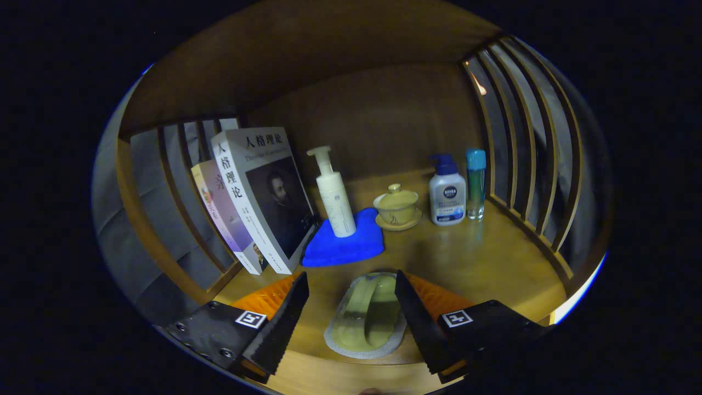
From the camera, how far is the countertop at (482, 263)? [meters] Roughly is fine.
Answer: The z-distance from the camera to the countertop at (482, 263) is 0.18 meters.
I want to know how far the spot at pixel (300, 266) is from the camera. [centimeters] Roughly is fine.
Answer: From the lens, the spot at pixel (300, 266) is about 28 centimeters away.
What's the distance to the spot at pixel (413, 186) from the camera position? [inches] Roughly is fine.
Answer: From the lens, the spot at pixel (413, 186) is about 14 inches away.
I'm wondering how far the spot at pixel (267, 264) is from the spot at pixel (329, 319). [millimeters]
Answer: The 3D distance between the spot at pixel (329, 319) and the spot at pixel (267, 264) comes to 184 millimeters.
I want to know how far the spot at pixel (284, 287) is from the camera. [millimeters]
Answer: Measured from the camera, the spot at pixel (284, 287) is 109 millimeters away.
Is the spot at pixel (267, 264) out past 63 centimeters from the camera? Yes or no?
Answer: no
